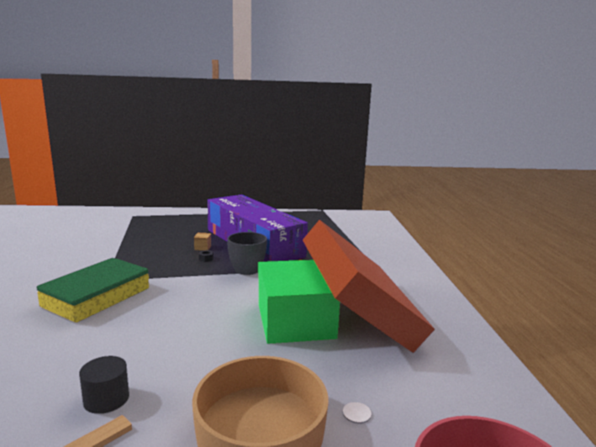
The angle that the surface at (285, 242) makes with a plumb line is 0 degrees.
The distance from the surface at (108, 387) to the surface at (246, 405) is 109mm.
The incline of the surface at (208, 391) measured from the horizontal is 87 degrees.
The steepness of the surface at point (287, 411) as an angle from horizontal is 0 degrees.
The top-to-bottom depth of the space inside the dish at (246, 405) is 28mm.
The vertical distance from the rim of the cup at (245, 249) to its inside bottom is 42mm.
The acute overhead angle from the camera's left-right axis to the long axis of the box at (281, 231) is 53 degrees.
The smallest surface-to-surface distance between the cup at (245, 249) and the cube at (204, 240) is 71mm.
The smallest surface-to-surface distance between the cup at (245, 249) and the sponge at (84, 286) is 106mm.
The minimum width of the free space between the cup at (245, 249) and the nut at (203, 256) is 38mm.
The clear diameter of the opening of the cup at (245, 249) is 49mm.
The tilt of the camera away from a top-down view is 72 degrees.
